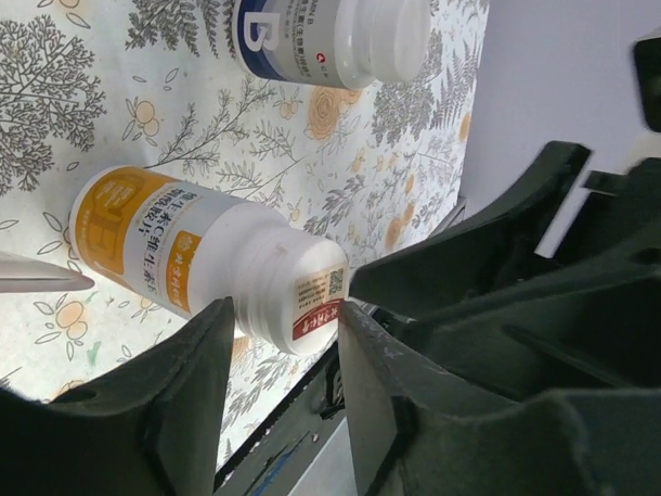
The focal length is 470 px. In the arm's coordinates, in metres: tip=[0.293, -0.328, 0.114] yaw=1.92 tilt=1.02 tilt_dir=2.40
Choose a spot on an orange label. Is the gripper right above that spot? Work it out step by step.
Orange label: at (186, 256)
Where the gripper would land: (283, 308)
Error right in the picture ≈ -0.007 m
Error up in the picture ≈ 0.011 m
Picture right, in the arm's axes = (cos(yaw), sin(yaw)) = (cos(1.92), sin(1.92)) = (-0.342, 0.940)
Picture up, in the arm's axes = (-sin(yaw), cos(yaw)) = (-0.940, -0.342)
Move = error right × picture right + error up × picture up = -0.007 × (-0.342, 0.940) + 0.011 × (-0.940, -0.342) = (-0.008, -0.010) m
Target = tip + move = (0.293, -0.328) + (-0.008, -0.010) = (0.285, -0.338) m
Distance to move = √((-0.008)² + (-0.010)²) = 0.013 m
Lined up (within 0.02 m)? 0.013 < 0.02, so yes
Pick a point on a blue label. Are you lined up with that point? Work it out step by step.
Blue label: at (333, 34)
Where the gripper would land: (283, 308)
Error right in the picture ≈ 0.091 m
Error up in the picture ≈ 0.077 m
Picture right, in the arm's axes = (cos(yaw), sin(yaw)) = (cos(1.92), sin(1.92)) = (-0.342, 0.940)
Picture up, in the arm's axes = (-sin(yaw), cos(yaw)) = (-0.940, -0.342)
Move = error right × picture right + error up × picture up = 0.091 × (-0.342, 0.940) + 0.077 × (-0.940, -0.342) = (-0.104, 0.059) m
Target = tip + move = (0.293, -0.328) + (-0.104, 0.059) = (0.189, -0.269) m
Distance to move = √((-0.104)² + 0.059²) = 0.120 m
Lined up (within 0.02 m)? 0.120 ≥ 0.02, so no
